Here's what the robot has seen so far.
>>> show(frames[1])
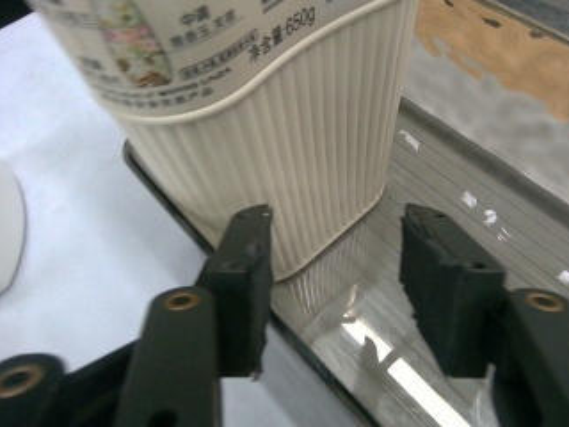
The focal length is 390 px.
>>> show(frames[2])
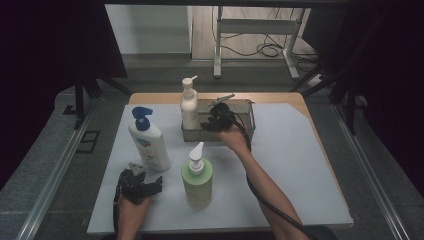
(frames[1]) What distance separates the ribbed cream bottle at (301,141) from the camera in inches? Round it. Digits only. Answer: 5
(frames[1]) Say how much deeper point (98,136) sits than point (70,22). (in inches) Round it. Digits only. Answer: 7
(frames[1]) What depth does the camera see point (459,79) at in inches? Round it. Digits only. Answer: 8
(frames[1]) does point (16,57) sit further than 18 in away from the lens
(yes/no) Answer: No.
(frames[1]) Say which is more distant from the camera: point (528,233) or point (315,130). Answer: point (528,233)
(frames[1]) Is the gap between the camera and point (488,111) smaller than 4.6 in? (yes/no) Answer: No.
